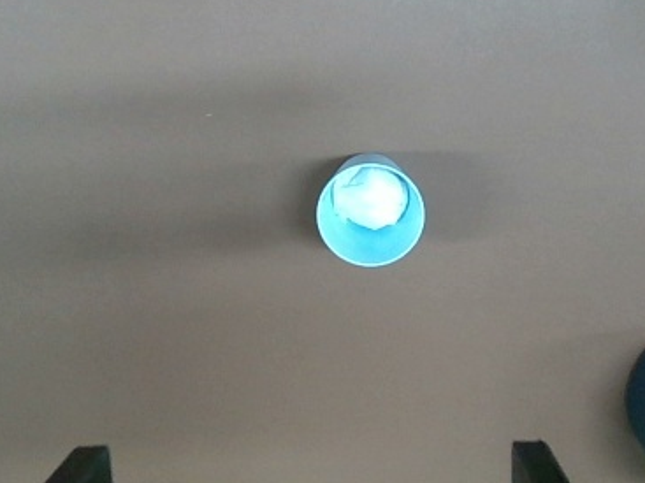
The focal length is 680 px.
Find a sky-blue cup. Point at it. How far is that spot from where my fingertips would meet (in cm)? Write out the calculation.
Where the fingertips would meet: pixel (314, 452), depth: about 16.4 cm
Sky-blue cup: pixel (364, 246), depth: about 53.0 cm
Forward = object depth - fingertip depth = 53.0 - 16.4 = 36.6 cm
Right of the fingertips: about 1.5 cm
Down from the fingertips: about -2.7 cm
Distance = sqrt(forward^2 + right^2 + down^2) = sqrt(36.6^2 + 1.5^2 + (-2.7)^2) = 36.7 cm
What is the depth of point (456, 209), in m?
0.573
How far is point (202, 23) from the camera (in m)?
0.530
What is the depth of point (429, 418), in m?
0.633
